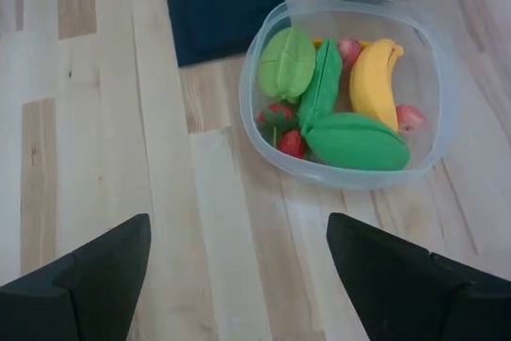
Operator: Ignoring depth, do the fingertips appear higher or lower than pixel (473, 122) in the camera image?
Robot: Lower.
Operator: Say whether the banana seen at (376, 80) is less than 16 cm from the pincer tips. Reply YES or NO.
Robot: NO.
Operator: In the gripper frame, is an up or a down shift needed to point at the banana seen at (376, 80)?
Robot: Up.
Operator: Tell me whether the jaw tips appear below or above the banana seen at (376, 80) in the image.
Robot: Below.
